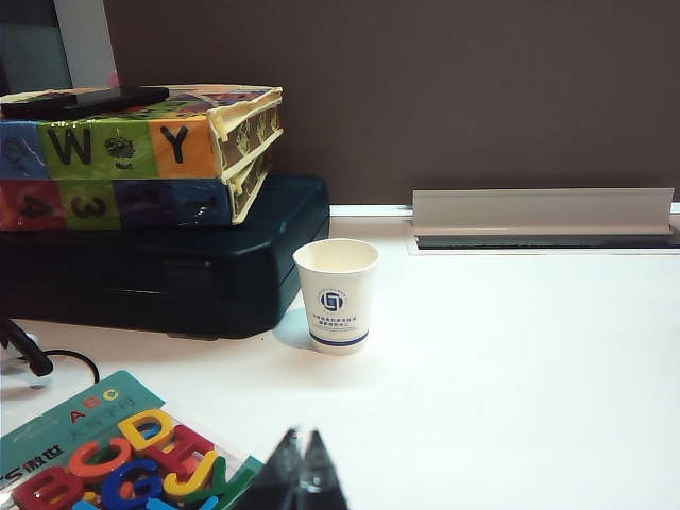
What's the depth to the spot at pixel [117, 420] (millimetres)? 300 mm
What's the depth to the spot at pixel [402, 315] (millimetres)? 483 mm
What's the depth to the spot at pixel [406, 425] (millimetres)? 343 mm
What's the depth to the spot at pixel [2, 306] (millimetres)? 488 mm
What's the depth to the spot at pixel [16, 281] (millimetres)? 469 mm
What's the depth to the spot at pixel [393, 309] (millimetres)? 492 mm
